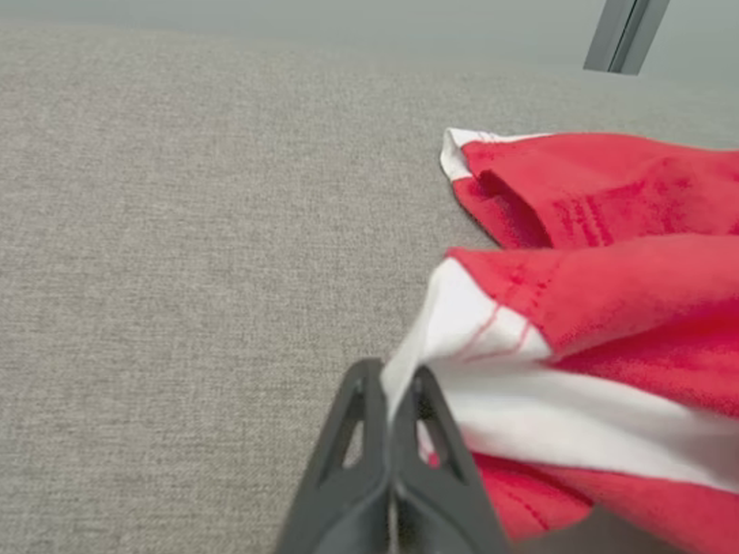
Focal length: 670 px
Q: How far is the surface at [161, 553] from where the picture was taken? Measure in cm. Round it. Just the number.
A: 15
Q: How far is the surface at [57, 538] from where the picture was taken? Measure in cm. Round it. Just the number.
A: 15
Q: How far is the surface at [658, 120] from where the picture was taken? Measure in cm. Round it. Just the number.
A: 34
